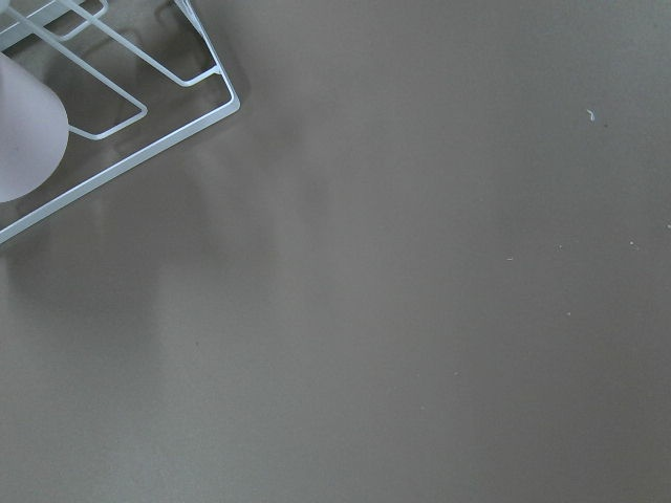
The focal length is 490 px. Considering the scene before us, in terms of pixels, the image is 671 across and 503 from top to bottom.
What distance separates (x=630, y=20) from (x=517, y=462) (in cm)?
29.2

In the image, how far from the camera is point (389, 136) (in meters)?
0.325

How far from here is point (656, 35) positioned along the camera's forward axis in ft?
1.017

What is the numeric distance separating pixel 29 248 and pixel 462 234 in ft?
0.995

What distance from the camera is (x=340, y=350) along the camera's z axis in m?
0.322

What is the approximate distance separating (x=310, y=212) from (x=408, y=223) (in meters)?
0.065

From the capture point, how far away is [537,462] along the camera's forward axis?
12.03 inches

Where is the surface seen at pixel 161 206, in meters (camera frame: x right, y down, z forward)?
(-0.121, -0.033, 0.339)

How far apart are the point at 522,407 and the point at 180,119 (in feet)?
0.973

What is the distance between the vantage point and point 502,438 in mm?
309

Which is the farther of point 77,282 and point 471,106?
point 77,282

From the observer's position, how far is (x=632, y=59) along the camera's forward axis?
311 millimetres

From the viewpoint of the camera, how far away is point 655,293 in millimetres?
303

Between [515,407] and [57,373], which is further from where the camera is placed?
[57,373]

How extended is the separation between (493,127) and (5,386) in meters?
0.382

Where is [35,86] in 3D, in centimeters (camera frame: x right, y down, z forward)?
(-15.4, -8.6, 24.9)

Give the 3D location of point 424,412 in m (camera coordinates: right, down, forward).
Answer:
(0.057, 0.102, 0.314)

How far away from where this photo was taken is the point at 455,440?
31.1 centimetres

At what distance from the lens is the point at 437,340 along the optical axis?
31.6cm

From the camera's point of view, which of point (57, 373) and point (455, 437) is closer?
point (455, 437)

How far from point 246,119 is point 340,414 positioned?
0.684 feet
